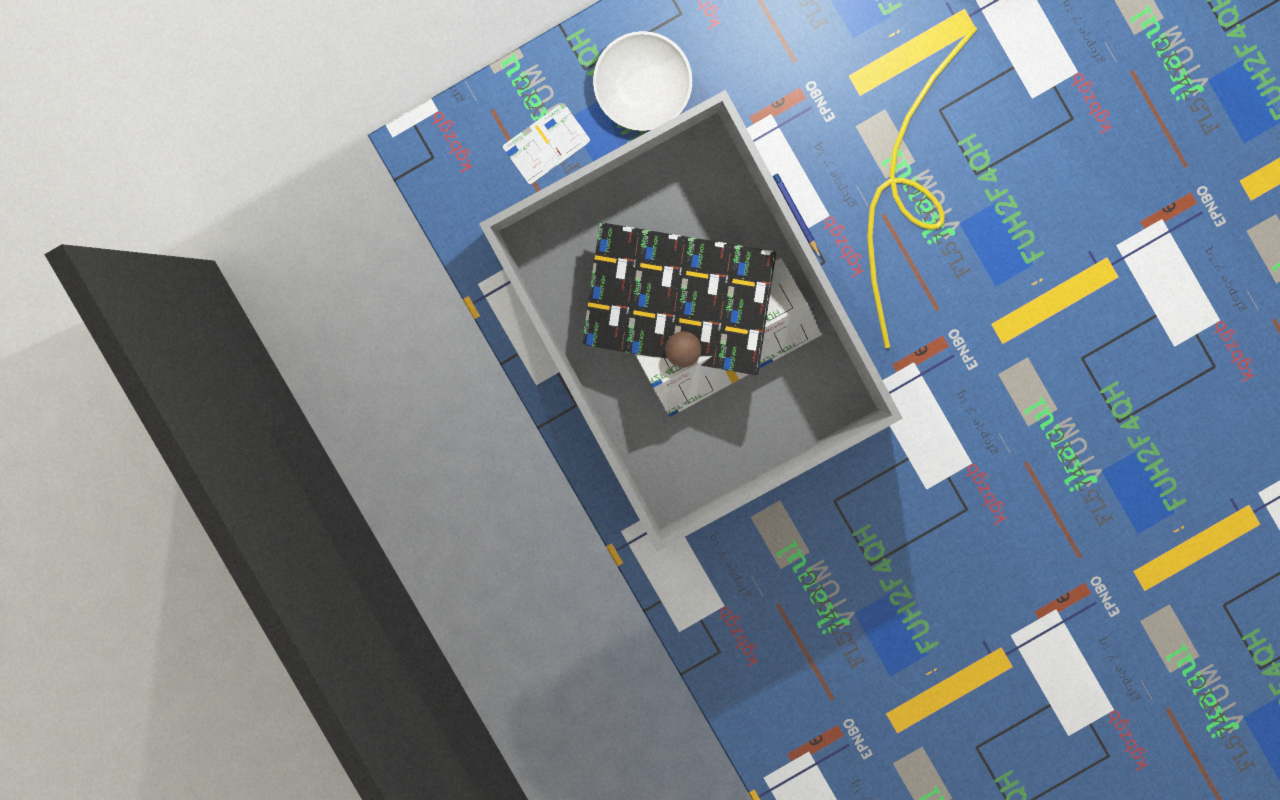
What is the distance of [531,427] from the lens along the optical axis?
14.305ft

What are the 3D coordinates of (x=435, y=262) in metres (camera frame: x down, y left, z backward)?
(-0.182, 0.271, -4.354)

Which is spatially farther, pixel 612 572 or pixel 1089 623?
pixel 612 572

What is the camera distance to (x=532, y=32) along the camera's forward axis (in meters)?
4.34

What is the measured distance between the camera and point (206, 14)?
4.34 meters

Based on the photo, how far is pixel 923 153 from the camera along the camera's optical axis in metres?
3.74

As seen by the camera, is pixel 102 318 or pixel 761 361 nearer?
pixel 102 318

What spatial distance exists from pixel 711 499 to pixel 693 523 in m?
0.21

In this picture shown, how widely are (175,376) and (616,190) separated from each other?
590mm

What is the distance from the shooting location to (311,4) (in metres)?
4.34

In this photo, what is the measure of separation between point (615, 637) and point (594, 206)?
826mm

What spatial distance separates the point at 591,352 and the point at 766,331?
0.22 metres

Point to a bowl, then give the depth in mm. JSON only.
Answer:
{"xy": [642, 80], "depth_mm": 3734}

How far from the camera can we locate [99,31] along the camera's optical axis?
14.256 feet

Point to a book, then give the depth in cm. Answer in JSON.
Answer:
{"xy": [679, 296], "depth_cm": 364.9}

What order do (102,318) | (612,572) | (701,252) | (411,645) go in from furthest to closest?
(612,572) → (411,645) → (701,252) → (102,318)

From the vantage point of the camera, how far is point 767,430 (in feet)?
12.29

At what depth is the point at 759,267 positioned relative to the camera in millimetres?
3622

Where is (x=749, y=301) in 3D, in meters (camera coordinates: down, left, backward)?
(-0.109, -0.121, -3.628)
